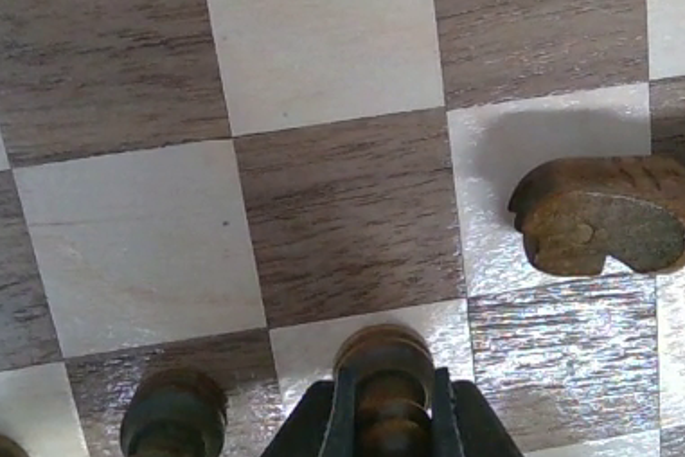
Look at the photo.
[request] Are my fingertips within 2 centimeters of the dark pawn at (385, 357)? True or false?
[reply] true
